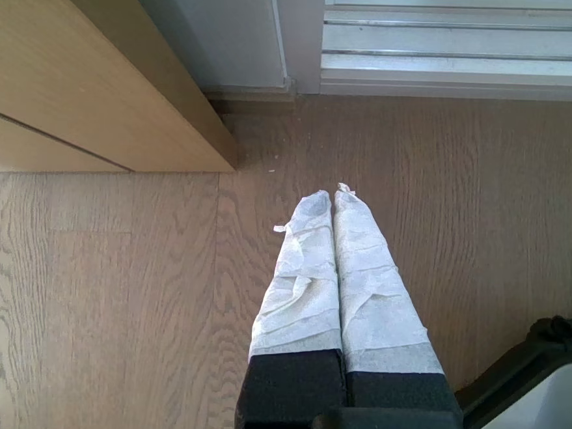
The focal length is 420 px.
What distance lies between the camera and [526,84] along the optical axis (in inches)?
23.31

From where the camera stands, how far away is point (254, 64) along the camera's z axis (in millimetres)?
521

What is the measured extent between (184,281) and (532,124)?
569 millimetres

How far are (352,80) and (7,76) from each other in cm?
44.1

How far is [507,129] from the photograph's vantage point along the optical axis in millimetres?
632

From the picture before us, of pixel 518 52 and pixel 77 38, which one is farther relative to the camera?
pixel 518 52

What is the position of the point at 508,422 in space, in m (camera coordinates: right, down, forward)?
(0.256, 0.239, 0.476)

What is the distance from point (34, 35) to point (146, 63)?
0.072 meters

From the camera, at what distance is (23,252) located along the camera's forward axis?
2.113ft

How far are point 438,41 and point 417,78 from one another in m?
0.053

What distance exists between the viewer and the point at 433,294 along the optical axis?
619mm

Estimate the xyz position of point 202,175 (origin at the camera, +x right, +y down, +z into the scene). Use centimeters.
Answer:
(-12.5, -5.8, 64.1)

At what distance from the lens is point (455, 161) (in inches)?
24.88

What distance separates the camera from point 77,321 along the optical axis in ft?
2.081

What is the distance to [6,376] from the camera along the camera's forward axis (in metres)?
0.635

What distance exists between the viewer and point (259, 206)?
63.7cm

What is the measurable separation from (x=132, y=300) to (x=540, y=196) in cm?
62.6

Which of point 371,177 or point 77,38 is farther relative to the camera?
point 371,177

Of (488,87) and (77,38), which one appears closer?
(77,38)

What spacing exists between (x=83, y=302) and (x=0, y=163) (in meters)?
0.226

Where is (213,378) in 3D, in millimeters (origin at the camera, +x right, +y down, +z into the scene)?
(-108, 243, 621)
